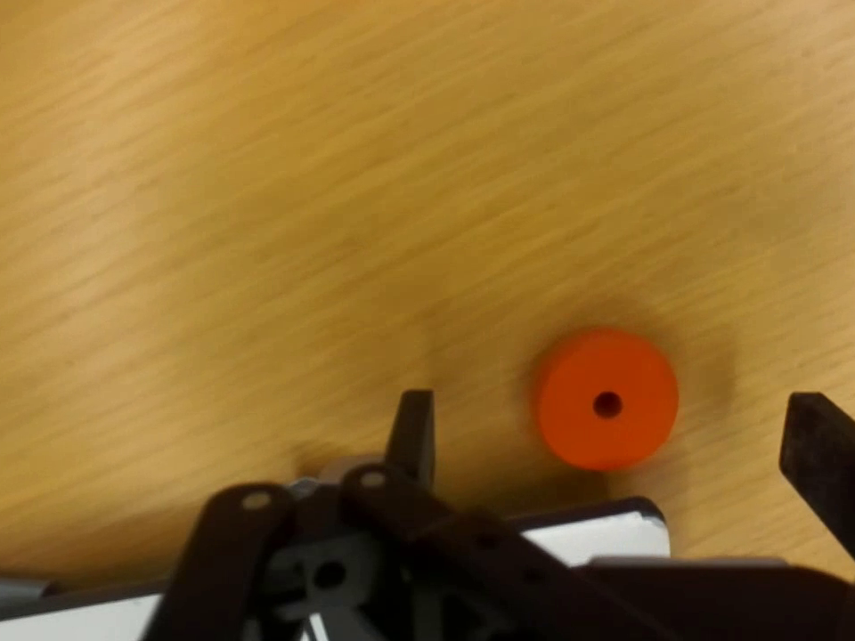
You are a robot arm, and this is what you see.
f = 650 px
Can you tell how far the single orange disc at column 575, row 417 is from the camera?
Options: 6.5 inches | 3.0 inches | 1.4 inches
6.5 inches

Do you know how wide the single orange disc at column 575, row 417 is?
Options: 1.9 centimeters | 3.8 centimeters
3.8 centimeters

